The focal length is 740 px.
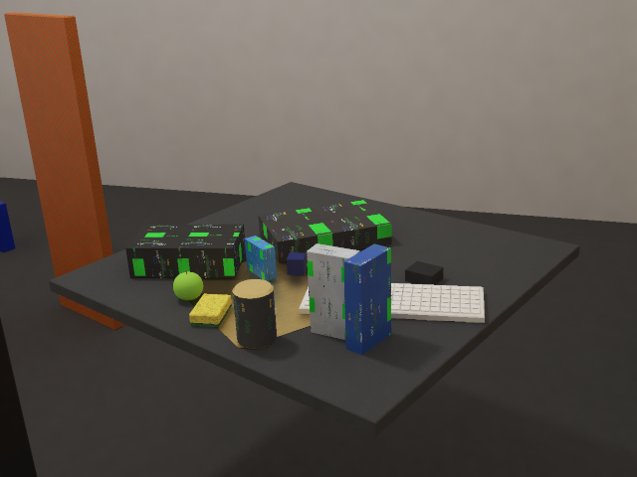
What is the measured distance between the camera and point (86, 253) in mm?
2849

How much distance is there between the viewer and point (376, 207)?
6.612ft

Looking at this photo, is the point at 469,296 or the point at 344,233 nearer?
the point at 469,296

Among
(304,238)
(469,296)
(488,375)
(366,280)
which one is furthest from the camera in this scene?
(488,375)

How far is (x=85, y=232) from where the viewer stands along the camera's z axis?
2801 mm

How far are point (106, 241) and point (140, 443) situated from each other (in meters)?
0.847

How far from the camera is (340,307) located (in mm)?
1346

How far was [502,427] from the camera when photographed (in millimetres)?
2247

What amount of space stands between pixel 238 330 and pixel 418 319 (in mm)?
346

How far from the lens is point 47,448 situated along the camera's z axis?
2240 millimetres

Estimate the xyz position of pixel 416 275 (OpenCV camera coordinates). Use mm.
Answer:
(207, 79, 1564)

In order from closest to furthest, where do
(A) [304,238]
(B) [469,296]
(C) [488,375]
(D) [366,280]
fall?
(D) [366,280] < (B) [469,296] < (A) [304,238] < (C) [488,375]

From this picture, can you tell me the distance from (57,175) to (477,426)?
5.774ft

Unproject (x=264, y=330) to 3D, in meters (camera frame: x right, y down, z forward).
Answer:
(-0.097, 0.165, 1.335)

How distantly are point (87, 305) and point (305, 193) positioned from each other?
0.770 m

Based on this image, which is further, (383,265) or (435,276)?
(435,276)

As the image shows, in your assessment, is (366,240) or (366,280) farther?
(366,240)

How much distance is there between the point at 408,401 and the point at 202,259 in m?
0.614

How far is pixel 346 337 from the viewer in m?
1.328

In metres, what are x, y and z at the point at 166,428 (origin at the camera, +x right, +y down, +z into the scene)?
(-0.472, 0.592, 2.308)

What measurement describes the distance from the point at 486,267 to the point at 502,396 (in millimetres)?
912

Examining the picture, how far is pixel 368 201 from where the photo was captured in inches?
81.18

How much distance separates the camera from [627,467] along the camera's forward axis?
2063mm
